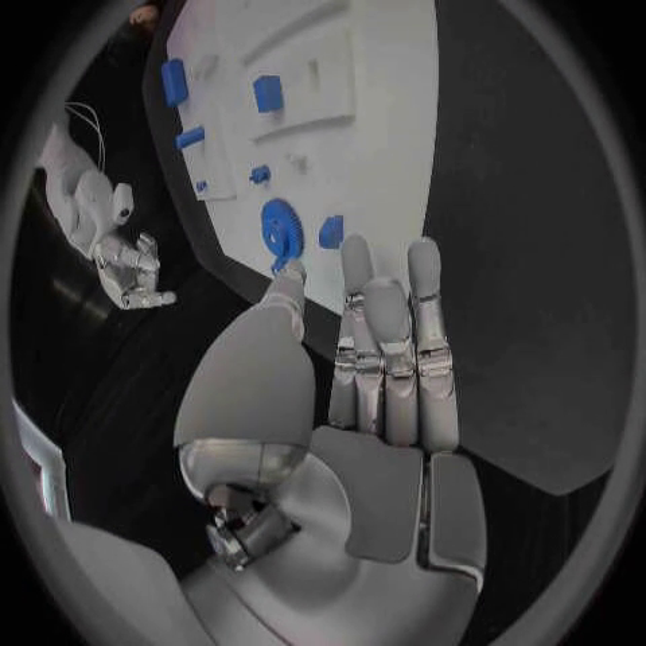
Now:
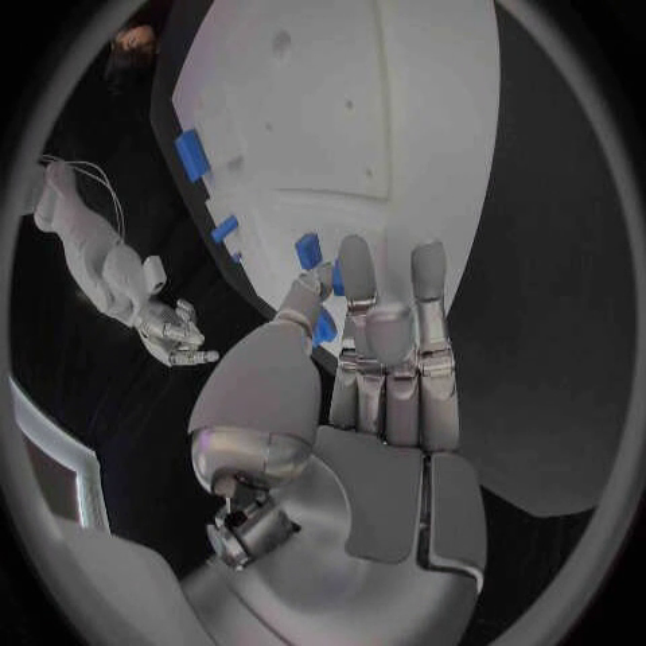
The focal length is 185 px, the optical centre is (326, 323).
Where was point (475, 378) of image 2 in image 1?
[488, 249]
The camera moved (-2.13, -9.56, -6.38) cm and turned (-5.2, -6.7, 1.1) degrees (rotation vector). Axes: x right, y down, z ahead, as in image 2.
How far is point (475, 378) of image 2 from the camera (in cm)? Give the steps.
Same point in image 1: (488, 249)
Lens distortion: too large to triangulate
Depth ≈ 14.2 cm
